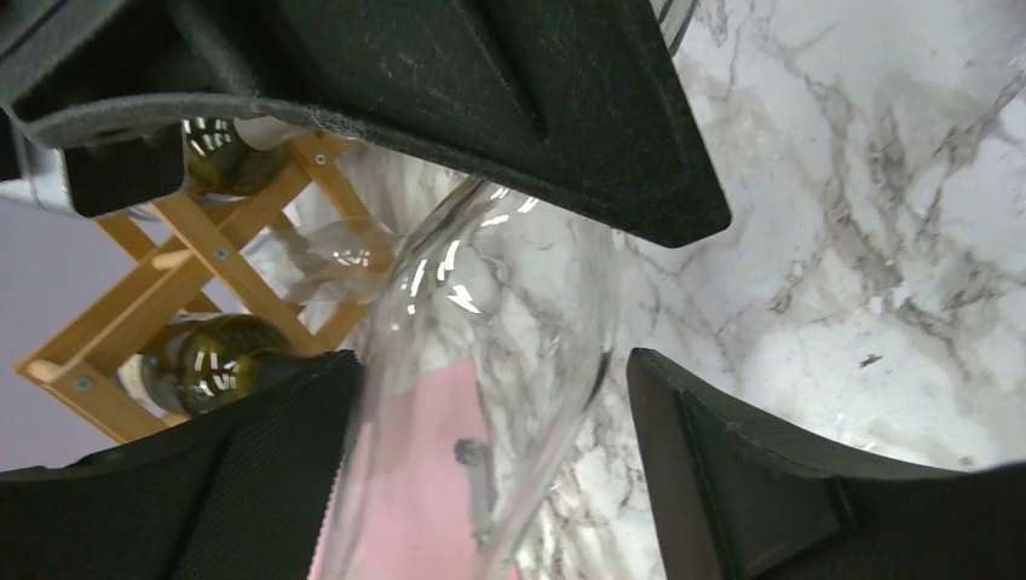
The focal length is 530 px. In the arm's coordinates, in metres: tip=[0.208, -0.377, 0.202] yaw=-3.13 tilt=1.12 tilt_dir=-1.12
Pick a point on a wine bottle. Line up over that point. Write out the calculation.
Wine bottle: at (215, 357)
Spot straight below the gripper: (720, 349)
Gap right in the image ≈ -0.240 m
Gap up in the image ≈ -0.004 m
Image right, in the arm's axes = (cos(yaw), sin(yaw)) = (cos(-3.13), sin(-3.13)) = (-1.000, -0.012)
Image up, in the arm's axes = (-sin(yaw), cos(yaw)) = (0.012, -1.000)
Move = gap right · image right + gap up · image up = -0.240 · (-1.000, -0.012) + (-0.004) · (0.012, -1.000) = (0.240, 0.007) m
Goal = tip + move = (0.208, -0.377) + (0.240, 0.007) = (0.448, -0.370) m
Length of the move = √(0.240² + 0.007²) = 0.240 m
Lined up to begin with (within 0.02 m)? 0.240 ≥ 0.02, so no
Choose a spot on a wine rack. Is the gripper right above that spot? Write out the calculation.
Wine rack: at (73, 365)
Spot straight below the gripper: (720, 349)
Gap right in the image ≈ -0.267 m
Gap up in the image ≈ -0.007 m
Image right, in the arm's axes = (cos(yaw), sin(yaw)) = (cos(-3.13), sin(-3.13)) = (-1.000, -0.012)
Image up, in the arm's axes = (-sin(yaw), cos(yaw)) = (0.012, -1.000)
Move = gap right · image right + gap up · image up = -0.267 · (-1.000, -0.012) + (-0.007) · (0.012, -1.000) = (0.267, 0.010) m
Goal = tip + move = (0.208, -0.377) + (0.267, 0.010) = (0.475, -0.367) m
Length of the move = √(0.267² + 0.010²) = 0.267 m
Lined up (within 0.02 m)? 0.267 ≥ 0.02, so no
